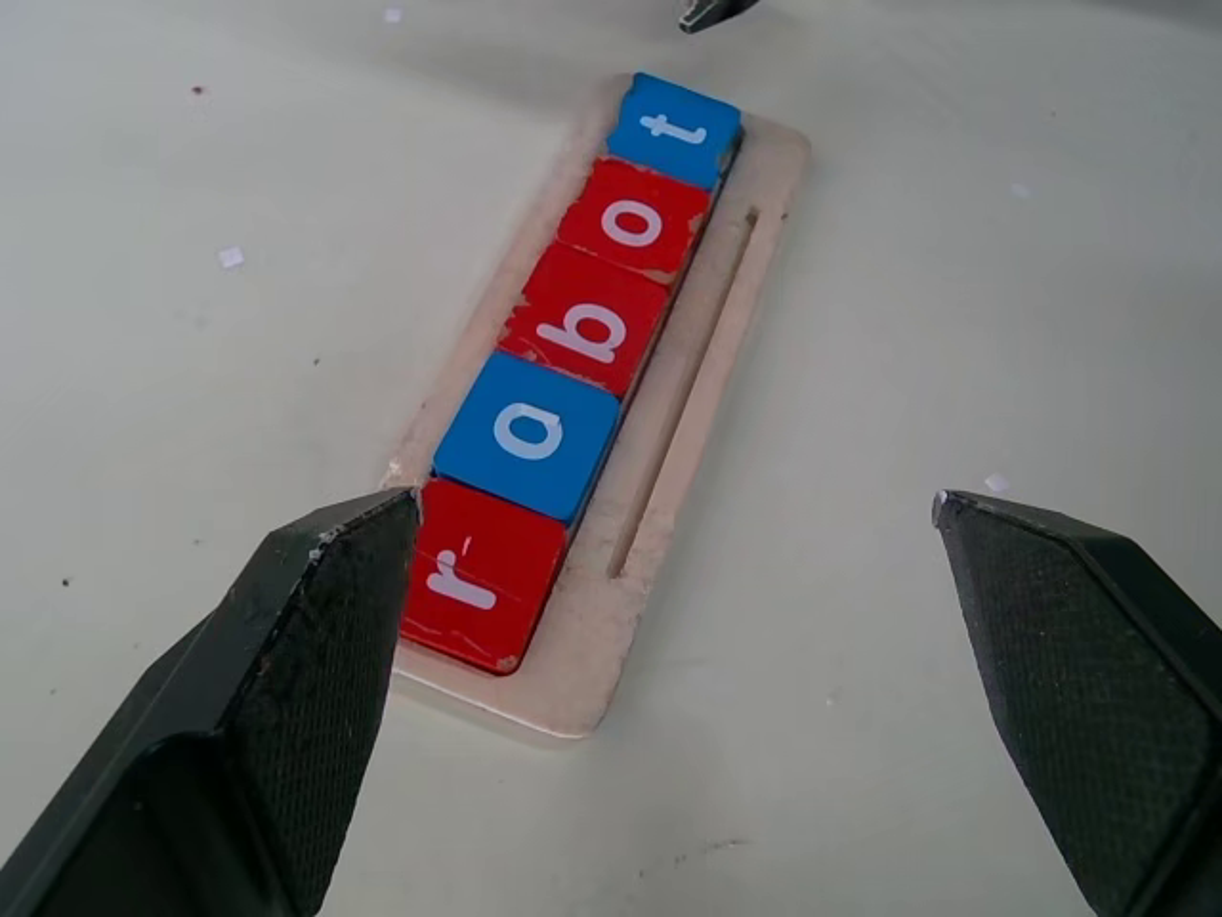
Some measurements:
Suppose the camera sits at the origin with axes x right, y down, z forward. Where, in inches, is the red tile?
(-0.9, 0.7, 5.8)

